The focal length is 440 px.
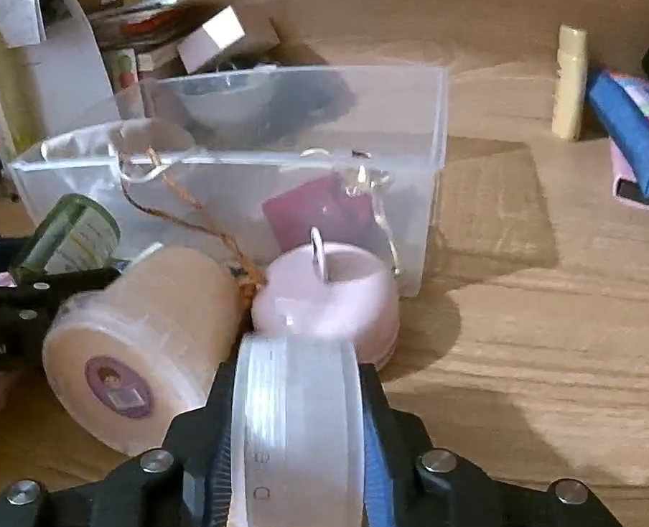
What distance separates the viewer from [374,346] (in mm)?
165

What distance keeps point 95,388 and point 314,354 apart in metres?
0.082

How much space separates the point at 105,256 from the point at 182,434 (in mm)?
145

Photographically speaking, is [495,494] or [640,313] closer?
[495,494]

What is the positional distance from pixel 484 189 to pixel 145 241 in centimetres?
22.3

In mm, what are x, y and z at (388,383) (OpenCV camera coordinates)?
(26, 49, 176)

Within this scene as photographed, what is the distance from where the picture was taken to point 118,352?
0.125 meters

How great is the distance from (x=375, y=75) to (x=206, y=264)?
0.201 m

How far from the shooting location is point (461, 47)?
36.9 centimetres

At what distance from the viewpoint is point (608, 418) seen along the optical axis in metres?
0.146

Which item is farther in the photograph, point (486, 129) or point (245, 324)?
point (486, 129)

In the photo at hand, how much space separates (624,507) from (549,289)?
119mm

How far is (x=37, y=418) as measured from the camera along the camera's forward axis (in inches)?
6.61

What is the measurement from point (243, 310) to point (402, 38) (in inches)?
12.94

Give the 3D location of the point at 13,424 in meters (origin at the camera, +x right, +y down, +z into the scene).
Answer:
(-0.148, 0.078, 0.165)

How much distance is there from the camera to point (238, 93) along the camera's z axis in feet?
1.087

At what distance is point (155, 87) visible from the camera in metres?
0.339

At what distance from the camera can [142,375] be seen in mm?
127

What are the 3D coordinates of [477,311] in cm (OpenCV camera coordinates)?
(7.3, 2.3, 20.2)

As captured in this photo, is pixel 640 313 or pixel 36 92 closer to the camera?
pixel 640 313

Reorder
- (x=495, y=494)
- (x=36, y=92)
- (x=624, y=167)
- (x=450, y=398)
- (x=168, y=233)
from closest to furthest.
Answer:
(x=495, y=494) < (x=450, y=398) < (x=168, y=233) < (x=624, y=167) < (x=36, y=92)

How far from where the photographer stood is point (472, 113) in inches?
15.90

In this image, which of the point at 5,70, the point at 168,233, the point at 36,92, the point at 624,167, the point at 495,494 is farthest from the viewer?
the point at 36,92
